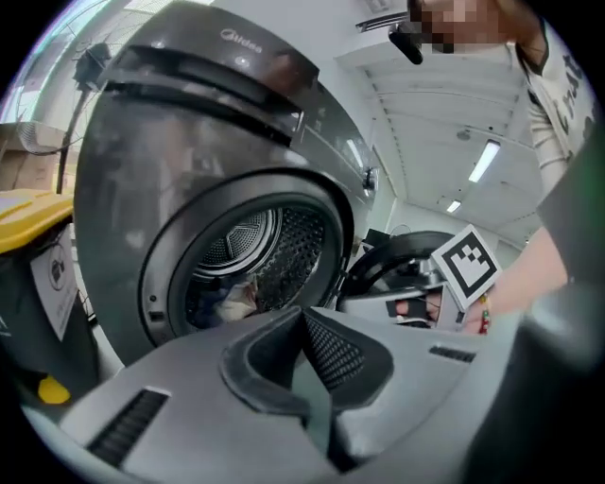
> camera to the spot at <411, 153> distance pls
228.3 centimeters
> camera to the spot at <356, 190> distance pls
31.1 centimeters
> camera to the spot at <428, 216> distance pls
413.6 centimeters
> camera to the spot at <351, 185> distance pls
28.5 centimeters
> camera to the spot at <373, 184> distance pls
33.6 centimeters
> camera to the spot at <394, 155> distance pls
251.1 centimeters
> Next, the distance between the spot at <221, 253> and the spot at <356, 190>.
60.8 centimeters
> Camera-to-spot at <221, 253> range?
61.1 centimeters
